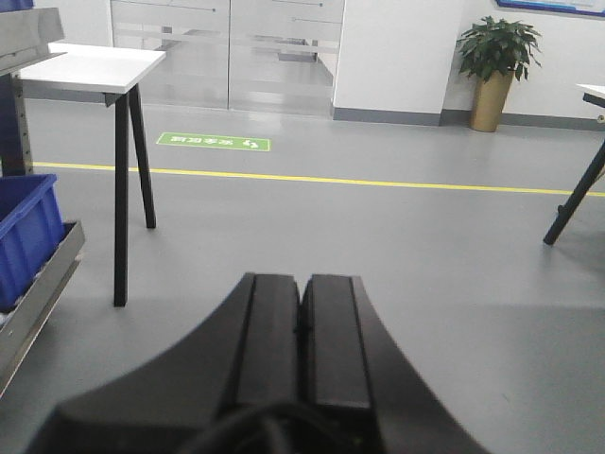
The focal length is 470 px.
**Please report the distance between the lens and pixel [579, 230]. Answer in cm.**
Depth: 239.5 centimeters.

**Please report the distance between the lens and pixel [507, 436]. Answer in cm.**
Looks like 120.9 centimeters.

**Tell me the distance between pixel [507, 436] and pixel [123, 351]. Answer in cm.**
That's roughly 106.3 centimeters.

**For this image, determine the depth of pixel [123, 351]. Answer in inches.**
It's 53.4 inches away.

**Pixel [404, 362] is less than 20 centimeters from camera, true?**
yes

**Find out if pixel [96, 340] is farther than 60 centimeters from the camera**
yes

